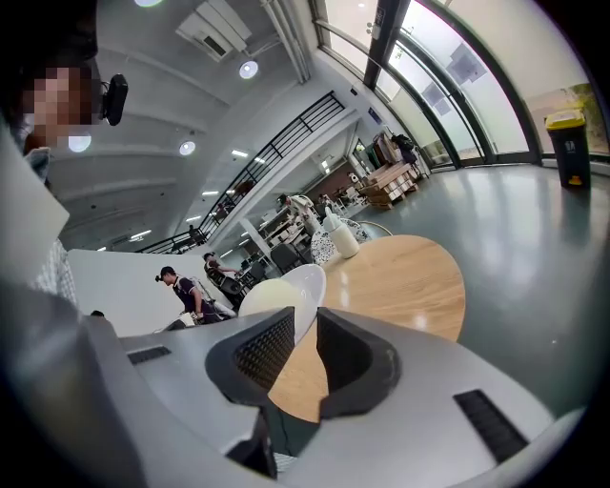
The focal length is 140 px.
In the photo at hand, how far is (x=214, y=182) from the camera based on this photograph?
464.8cm

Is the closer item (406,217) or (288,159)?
(406,217)

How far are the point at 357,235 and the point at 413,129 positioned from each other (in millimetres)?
3189

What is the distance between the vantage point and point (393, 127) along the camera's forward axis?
240.4cm

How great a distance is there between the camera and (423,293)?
8.34 inches

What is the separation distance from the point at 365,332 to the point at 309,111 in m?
5.475

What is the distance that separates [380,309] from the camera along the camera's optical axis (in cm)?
25.2

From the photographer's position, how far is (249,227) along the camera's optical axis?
4987 mm

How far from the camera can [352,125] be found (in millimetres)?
3819

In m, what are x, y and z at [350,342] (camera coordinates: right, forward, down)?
(0.024, 0.064, 0.055)

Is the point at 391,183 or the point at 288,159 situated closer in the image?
the point at 391,183

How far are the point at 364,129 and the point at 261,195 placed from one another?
152.38 inches

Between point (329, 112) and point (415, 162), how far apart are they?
9.647 feet

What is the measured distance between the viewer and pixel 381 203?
9.589ft

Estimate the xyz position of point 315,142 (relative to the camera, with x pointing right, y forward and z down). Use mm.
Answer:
(322, 3893, -2919)

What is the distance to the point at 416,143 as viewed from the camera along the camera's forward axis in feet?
7.617

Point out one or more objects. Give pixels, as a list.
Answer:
- plate [308, 285]

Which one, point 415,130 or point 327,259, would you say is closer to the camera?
point 327,259
